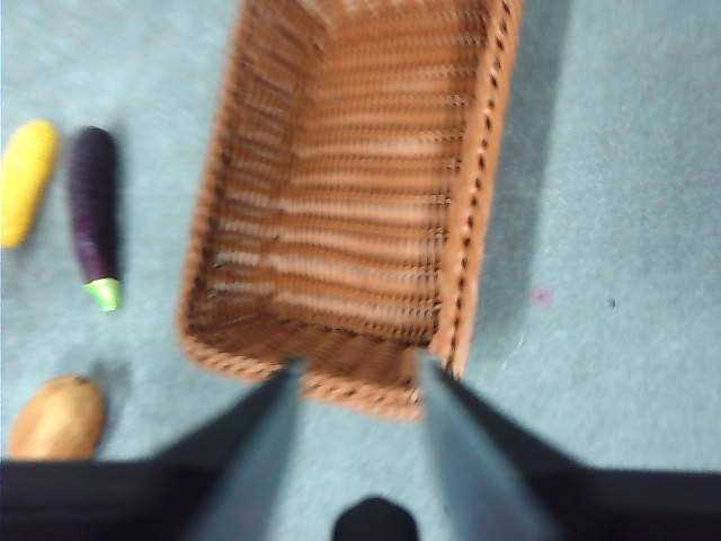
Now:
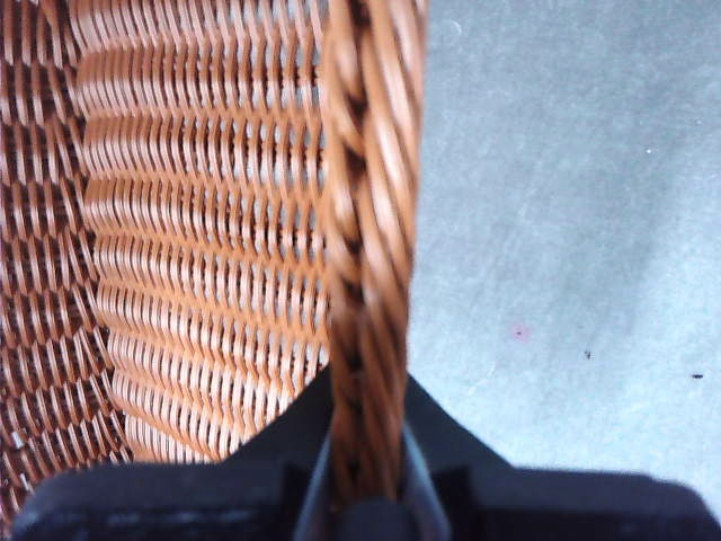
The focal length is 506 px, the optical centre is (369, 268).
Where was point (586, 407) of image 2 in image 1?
[618, 356]
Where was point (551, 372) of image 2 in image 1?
[574, 328]
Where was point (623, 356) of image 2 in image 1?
[642, 296]
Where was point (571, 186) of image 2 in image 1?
[552, 151]
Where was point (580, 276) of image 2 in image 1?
[580, 228]
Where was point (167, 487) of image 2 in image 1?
on the gripper
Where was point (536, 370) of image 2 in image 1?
[559, 329]
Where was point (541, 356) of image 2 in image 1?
[560, 314]
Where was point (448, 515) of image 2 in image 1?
on the gripper
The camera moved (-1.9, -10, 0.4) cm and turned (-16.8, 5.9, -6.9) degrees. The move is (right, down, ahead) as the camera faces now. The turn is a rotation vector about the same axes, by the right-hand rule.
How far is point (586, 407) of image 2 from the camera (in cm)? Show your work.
Same point in image 1: (618, 356)
Lens distortion: small
Corrected for the turn = (618, 356) rotated by (16.8, -5.9, 6.9) degrees = (550, 231)
Shift in y = 231 - 407 = -176 px
Pixels from centre = 231 - 268 = -37 px
Depth = (focal length * move down - pixels from centre * move ahead) / shift = (506 * (-10) - (-37) * 0.4) / (-176) = (-5060 - (-14.8)) / (-176) = -5045.2 / (-176) = 28.7 cm
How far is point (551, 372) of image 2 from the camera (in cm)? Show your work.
Same point in image 1: (574, 328)
Lens distortion: small
Corrected for the turn = (574, 328) rotated by (16.8, -5.9, 6.9) degrees = (516, 200)
Shift in y = 200 - 372 = -172 px
Pixels from centre = 200 - 268 = -68 px
Depth = (focal length * move down - pixels from centre * move ahead) / shift = (506 * (-10) - (-68) * 0.4) / (-172) = (-5060 - (-27.2)) / (-172) = -5032.8 / (-172) = 29.3 cm
